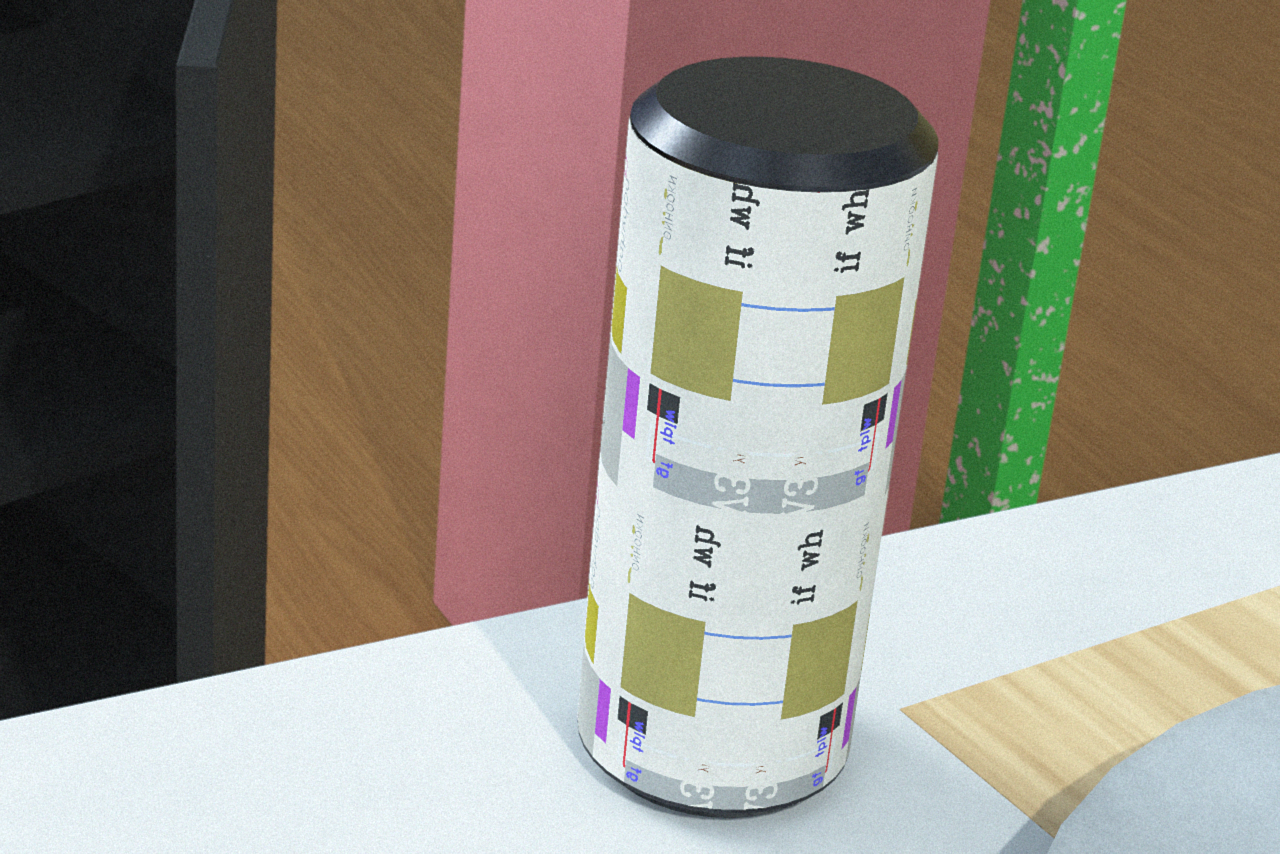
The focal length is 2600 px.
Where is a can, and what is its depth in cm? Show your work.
Location: (749, 427)
Edge pixels: (715, 817), (791, 59)
Size in pixels = sqrt((791 - 715)^2 + (817 - 59)^2) = 762 px
Physical size ≈ 13.9 cm
Distance = focal length * physical size / size in pixels = 2600 * 13.9 / 762 = 47.4 cm
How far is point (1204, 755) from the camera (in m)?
0.486
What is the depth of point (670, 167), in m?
0.430
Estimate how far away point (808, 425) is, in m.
0.444
